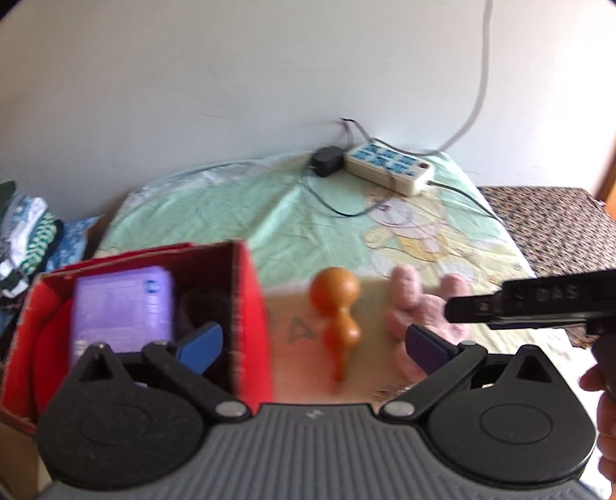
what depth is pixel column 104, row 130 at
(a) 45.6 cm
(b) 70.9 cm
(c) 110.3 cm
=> (a)
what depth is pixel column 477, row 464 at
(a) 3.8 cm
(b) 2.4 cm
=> (a)
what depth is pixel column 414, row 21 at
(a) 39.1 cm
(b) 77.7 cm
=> (a)
